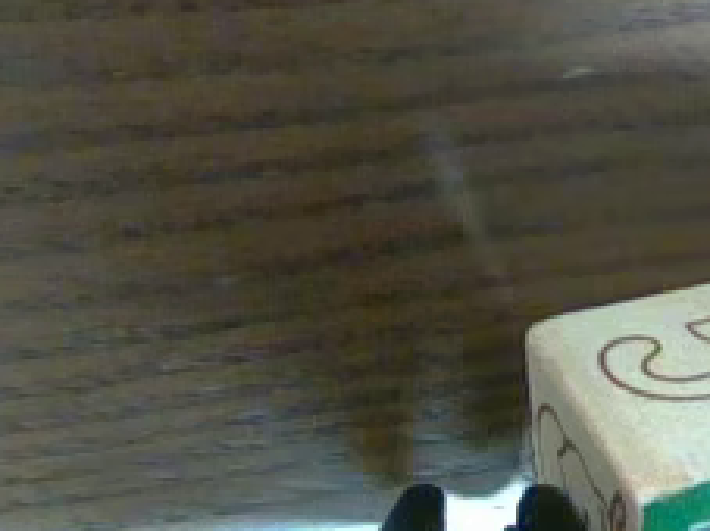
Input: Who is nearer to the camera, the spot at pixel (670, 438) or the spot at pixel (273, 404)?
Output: spot at pixel (670, 438)
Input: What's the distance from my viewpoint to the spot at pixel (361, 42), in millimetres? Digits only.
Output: 86
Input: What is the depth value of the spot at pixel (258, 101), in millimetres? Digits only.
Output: 87
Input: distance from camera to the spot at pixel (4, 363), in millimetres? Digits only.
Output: 93
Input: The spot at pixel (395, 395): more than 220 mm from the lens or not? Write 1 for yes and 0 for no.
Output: 0
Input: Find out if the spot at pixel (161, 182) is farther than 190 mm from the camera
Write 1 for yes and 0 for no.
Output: 0
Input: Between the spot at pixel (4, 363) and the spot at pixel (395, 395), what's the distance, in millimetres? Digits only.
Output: 35
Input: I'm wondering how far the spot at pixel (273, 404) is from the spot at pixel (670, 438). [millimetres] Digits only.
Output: 38
